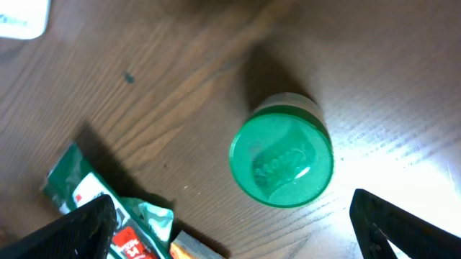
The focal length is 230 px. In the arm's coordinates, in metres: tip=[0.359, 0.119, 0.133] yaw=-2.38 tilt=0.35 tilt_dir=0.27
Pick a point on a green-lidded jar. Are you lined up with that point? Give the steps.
Green-lidded jar: at (281, 153)
Where the gripper would land: (257, 159)
Gap right in the image ≈ 0.015 m
Gap up in the image ≈ 0.005 m
Image right, in the arm's axes = (cos(yaw), sin(yaw)) = (cos(-2.38), sin(-2.38)) = (-0.724, -0.690)
Image up, in the arm's axes = (-sin(yaw), cos(yaw)) = (0.690, -0.724)
Move = gap right × image right + gap up × image up = 0.015 × (-0.724, -0.690) + 0.005 × (0.690, -0.724) = (-0.007, -0.014) m
Goal = tip + move = (0.359, 0.119) + (-0.007, -0.014) = (0.352, 0.105) m
Distance to move = √((-0.007)² + (-0.014)²) = 0.016 m
Lined up (within 0.02 m)? 0.016 < 0.02, so yes
